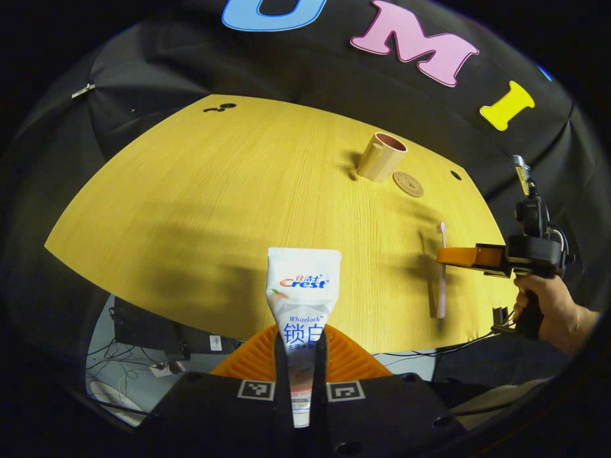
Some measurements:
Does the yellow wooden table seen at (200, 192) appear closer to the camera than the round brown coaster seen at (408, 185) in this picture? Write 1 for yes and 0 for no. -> 1
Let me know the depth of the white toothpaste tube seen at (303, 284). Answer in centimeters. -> About 12.5 centimeters from the camera.
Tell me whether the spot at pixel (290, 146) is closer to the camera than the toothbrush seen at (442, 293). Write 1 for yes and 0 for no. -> 0
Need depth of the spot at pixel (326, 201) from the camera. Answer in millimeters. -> Close to 364 millimeters.
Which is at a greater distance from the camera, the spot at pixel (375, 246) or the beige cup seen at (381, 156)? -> I'd go with the beige cup seen at (381, 156).
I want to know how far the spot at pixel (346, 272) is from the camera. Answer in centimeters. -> Estimated at 29.0 centimeters.
